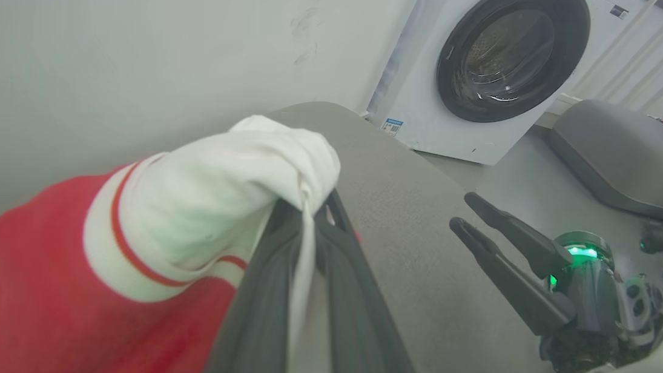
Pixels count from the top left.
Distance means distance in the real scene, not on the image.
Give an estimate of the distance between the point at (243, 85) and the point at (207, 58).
About 10.1 cm

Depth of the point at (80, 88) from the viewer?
About 37.8 cm

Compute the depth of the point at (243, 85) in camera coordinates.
About 58.2 cm

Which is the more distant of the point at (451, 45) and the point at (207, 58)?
The point at (451, 45)

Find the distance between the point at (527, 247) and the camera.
About 23.3 cm

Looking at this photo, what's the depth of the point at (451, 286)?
About 38.8 cm

